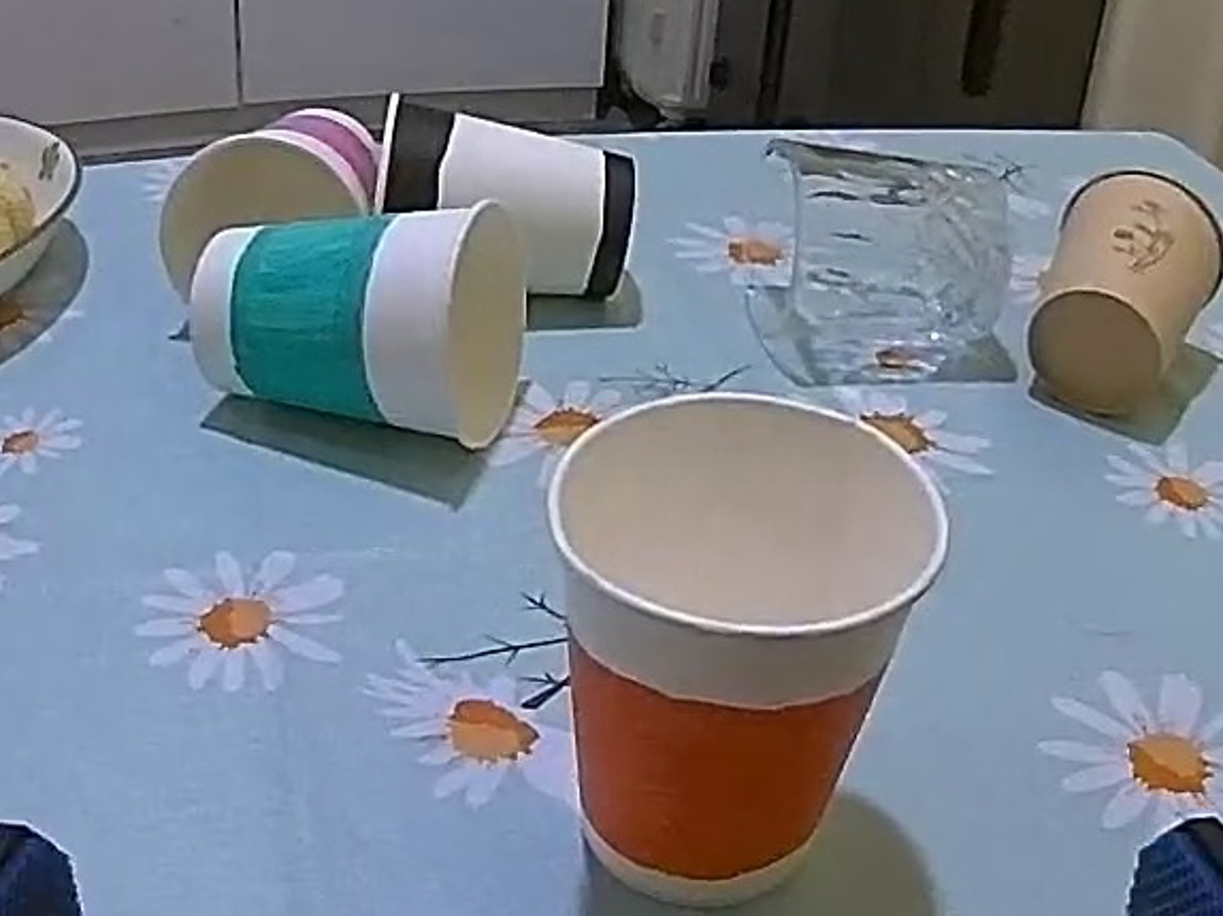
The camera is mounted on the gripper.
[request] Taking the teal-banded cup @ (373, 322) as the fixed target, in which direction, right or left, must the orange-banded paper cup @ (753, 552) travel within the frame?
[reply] Left.
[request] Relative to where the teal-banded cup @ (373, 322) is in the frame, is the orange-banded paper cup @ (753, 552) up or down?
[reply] Down.
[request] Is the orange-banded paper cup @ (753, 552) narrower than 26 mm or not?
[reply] No.
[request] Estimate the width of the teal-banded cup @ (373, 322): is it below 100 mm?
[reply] Yes.
